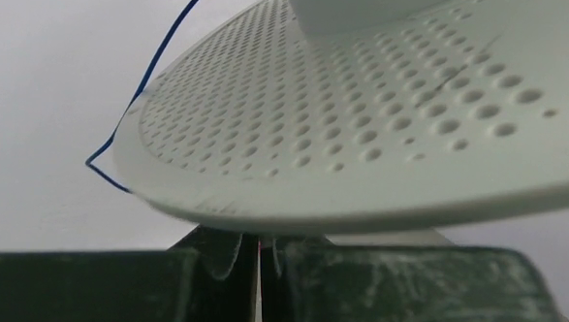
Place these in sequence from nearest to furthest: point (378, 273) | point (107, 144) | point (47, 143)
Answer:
point (378, 273) → point (47, 143) → point (107, 144)

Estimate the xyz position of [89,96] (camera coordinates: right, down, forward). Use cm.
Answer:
(-23.1, -7.6, 48.1)

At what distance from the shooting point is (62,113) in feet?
1.55

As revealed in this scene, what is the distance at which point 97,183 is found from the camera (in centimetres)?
52.8

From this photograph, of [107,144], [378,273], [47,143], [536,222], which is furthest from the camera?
[536,222]

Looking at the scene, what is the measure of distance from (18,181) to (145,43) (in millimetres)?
221

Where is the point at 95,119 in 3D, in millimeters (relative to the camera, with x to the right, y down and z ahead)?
(-230, -50, 495)

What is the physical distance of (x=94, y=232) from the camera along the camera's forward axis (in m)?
0.55

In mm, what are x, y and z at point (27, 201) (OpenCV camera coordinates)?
(-308, 49, 489)

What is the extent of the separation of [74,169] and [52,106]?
3.29 inches

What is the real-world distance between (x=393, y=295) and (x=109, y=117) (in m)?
0.52

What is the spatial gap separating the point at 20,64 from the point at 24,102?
0.138 ft

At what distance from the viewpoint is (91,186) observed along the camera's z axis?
0.53 metres

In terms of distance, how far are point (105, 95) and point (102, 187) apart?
0.12 meters

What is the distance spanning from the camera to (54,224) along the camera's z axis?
519mm

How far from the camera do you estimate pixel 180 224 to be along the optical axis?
621mm

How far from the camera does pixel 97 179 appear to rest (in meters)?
0.53

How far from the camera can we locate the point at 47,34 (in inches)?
17.02

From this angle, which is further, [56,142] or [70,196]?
[70,196]

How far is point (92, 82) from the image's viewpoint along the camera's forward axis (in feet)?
1.56

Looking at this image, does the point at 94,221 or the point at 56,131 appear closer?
the point at 56,131

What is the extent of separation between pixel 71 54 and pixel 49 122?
8.3 centimetres

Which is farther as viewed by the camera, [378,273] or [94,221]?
[94,221]
